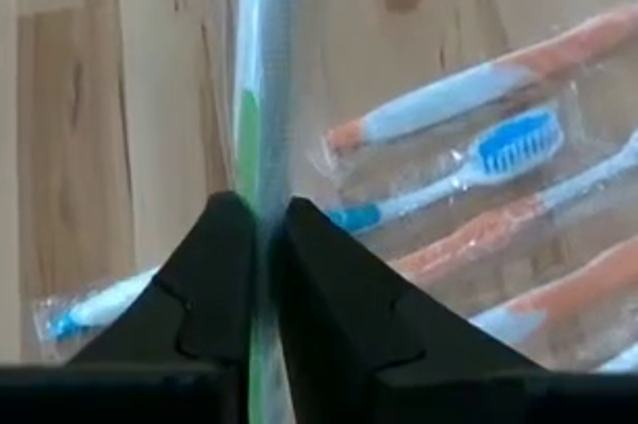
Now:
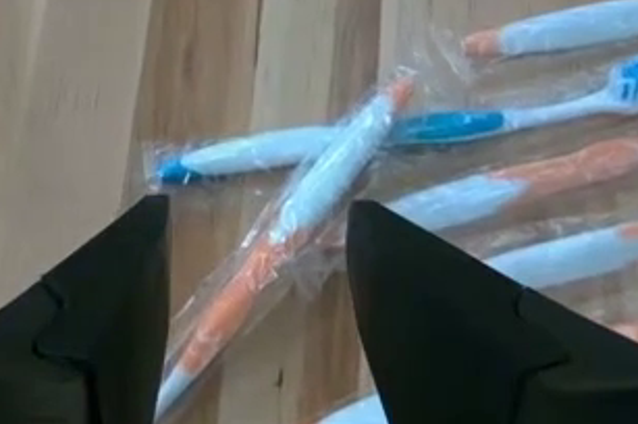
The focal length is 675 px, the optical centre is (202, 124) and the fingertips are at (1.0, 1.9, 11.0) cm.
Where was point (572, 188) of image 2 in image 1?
[459, 270]
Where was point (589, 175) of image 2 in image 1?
[471, 255]
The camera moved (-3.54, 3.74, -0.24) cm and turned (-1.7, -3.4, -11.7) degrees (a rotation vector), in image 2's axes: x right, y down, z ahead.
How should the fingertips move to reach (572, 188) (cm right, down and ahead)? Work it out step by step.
Match in image 1: (459, 270)
Lens distortion: small
Corrected for the turn = (459, 270) rotated by (1.7, 3.4, 11.7) degrees = (470, 306)
Parallax in y = 306 − 188 = 118 px
Pixels from centre = 306 − 124 = 182 px
Depth = (focal length × move down − pixels from centre × move ahead) / parallax = (675 × 3.74 − 182 × (-0.24)) / 118 = (2524.5 − (-43.68)) / 118 = 2568.18 / 118 = 21.8 cm
Right of the camera = (x − centre x) × depth / focal length = (572 − 202) × 21.8 / 675 = 11.9 cm
Down from the camera = (y − centre y) × depth / focal length = (188 − 124) × 21.8 / 675 = 2.1 cm
Offset = (right, down, depth) − fingertips = (11.9, 2.1, 21.8) − (1.0, 1.9, 11.0) = (10.9, 0.2, 10.8) cm
Between the fingers? no
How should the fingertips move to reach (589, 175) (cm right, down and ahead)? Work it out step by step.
Match in image 1: (471, 255)
Lens distortion: small
Corrected for the turn = (471, 255) rotated by (1.7, 3.4, 11.7) degrees = (485, 294)
Parallax in y = 294 − 175 = 119 px
Pixels from centre = 294 − 124 = 170 px
Depth = (focal length × move down − pixels from centre × move ahead) / parallax = (675 × 3.74 − 170 × (-0.24)) / 119 = (2524.5 − (-40.8)) / 119 = 2565.3 / 119 = 21.6 cm
Right of the camera = (x − centre x) × depth / focal length = (589 − 202) × 21.6 / 675 = 12.4 cm
Down from the camera = (y − centre y) × depth / focal length = (175 − 124) × 21.6 / 675 = 1.6 cm
Offset = (right, down, depth) − fingertips = (12.4, 1.6, 21.6) − (1.0, 1.9, 11.0) = (11.4, -0.3, 10.6) cm
Between the fingers? no
